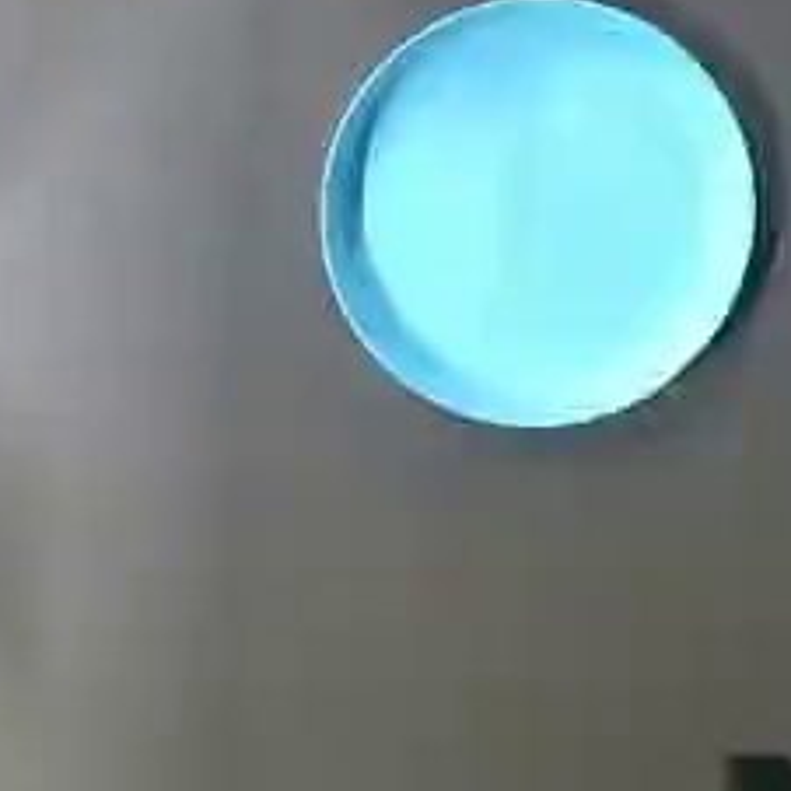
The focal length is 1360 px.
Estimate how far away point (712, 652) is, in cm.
63.4
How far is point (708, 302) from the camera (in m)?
0.59
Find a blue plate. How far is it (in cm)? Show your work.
Position in the image: (540, 180)
Edge pixels: (323, 211), (754, 211)
Apparent size = 754 - 323 = 431 px
True size: about 18.5 cm
Distance = focal length * true size / apparent size = 1360 * 18.5 / 431 = 58.4 cm
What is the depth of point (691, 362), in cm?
60.6
